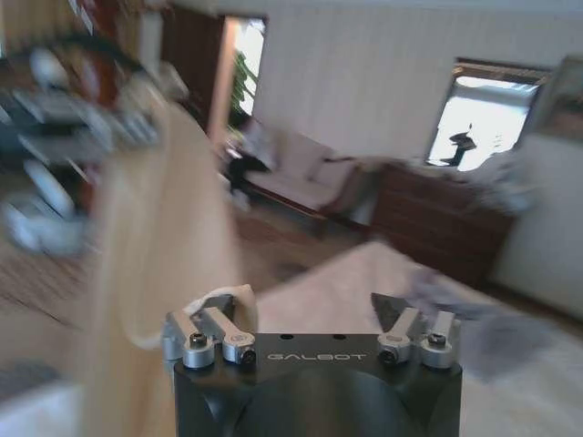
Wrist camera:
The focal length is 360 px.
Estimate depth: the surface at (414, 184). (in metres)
3.08
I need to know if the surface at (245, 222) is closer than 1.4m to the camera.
No.
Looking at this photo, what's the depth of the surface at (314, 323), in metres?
1.10
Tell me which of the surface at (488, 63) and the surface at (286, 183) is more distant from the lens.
surface at (286, 183)
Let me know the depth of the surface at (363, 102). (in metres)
3.75
